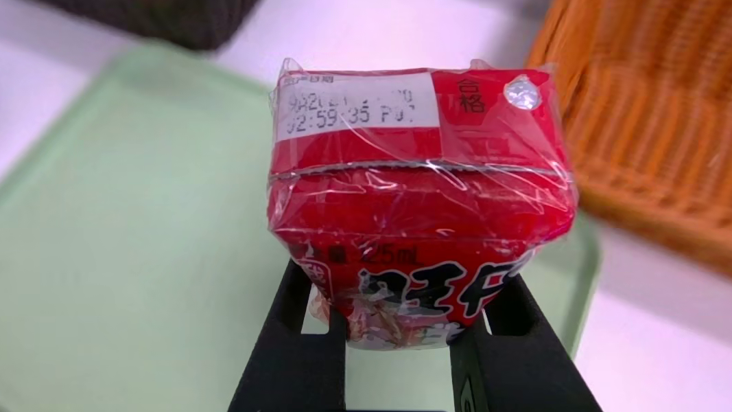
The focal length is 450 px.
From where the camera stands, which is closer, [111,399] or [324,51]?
[111,399]

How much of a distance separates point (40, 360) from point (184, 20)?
24.0cm

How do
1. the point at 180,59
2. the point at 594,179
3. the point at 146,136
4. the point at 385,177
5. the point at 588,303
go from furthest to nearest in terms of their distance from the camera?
the point at 180,59
the point at 146,136
the point at 588,303
the point at 594,179
the point at 385,177

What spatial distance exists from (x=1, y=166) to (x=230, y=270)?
0.201 meters

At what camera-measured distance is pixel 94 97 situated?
1.123 feet

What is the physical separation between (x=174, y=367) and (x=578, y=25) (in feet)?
1.074

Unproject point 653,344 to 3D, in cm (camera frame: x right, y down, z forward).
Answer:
(16.8, 8.1, 26.3)

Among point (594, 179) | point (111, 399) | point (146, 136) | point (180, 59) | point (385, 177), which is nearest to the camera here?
point (385, 177)

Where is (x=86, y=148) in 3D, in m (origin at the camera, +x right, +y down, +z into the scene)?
(-0.207, -0.043, 0.322)

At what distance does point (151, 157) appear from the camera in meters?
0.319

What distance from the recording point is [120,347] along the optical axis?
260mm

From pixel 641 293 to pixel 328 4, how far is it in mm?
328

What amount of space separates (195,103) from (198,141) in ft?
0.116

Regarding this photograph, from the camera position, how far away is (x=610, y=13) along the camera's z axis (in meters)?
0.313

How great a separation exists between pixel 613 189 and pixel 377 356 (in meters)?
0.152

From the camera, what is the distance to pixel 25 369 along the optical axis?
0.834ft

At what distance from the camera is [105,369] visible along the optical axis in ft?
0.836

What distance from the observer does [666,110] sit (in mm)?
324

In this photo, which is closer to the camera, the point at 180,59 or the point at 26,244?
the point at 26,244

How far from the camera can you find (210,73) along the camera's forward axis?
1.146 feet

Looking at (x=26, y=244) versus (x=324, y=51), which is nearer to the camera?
(x=26, y=244)

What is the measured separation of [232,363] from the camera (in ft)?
0.842

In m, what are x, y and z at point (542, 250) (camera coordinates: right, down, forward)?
(0.112, 0.028, 0.287)
